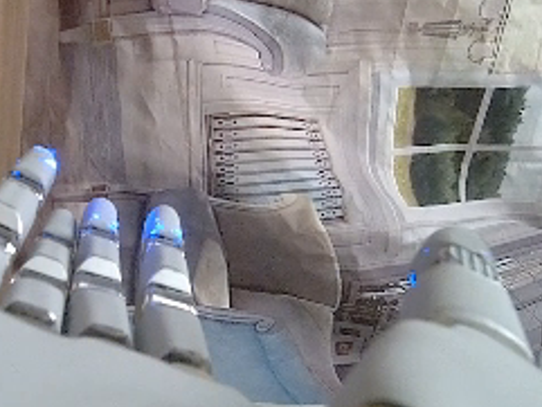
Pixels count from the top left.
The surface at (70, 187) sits 60.9 cm from the camera.
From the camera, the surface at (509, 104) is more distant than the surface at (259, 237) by 12.2 cm.
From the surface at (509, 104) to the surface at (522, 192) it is 14.0 cm.
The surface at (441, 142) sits 81.9 cm from the camera.
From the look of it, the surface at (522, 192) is 87.6 cm from the camera.
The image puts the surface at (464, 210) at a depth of 85.1 cm.
